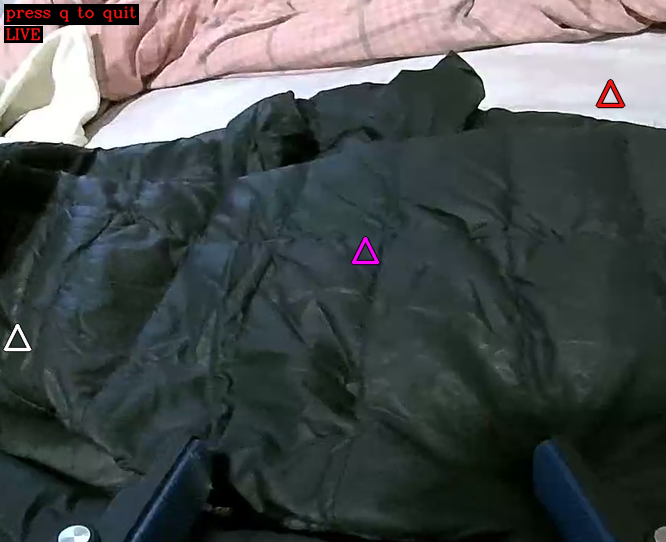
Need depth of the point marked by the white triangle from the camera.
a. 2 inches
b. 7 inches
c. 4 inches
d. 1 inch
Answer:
b
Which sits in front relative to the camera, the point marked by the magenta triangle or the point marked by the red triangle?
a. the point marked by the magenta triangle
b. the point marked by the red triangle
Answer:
a
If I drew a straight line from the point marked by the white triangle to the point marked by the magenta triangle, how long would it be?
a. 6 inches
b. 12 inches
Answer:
a
